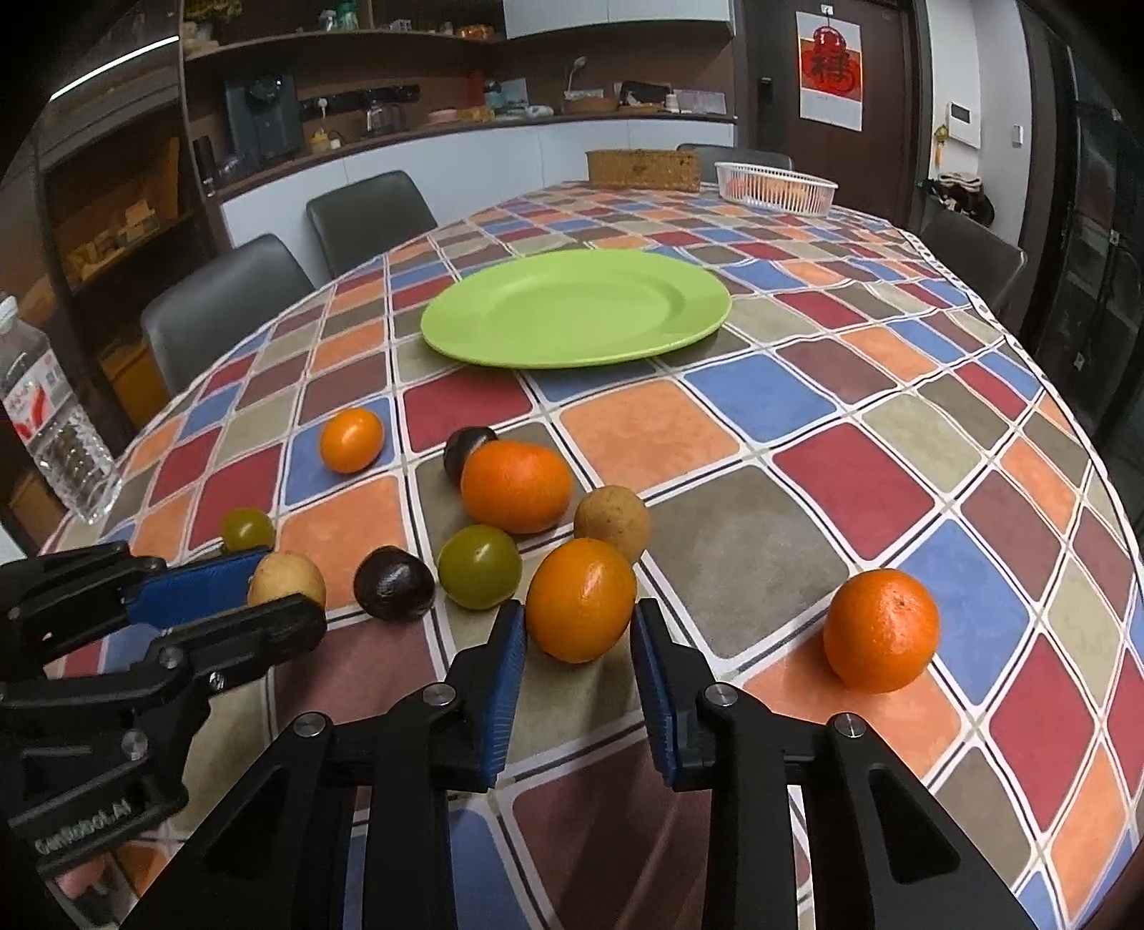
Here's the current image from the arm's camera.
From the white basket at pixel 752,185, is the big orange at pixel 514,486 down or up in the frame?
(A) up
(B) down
(B) down
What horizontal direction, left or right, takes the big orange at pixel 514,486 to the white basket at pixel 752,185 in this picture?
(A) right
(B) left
(A) right
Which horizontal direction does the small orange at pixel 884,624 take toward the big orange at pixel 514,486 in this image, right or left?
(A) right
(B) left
(B) left
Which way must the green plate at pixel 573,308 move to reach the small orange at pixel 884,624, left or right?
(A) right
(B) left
(A) right
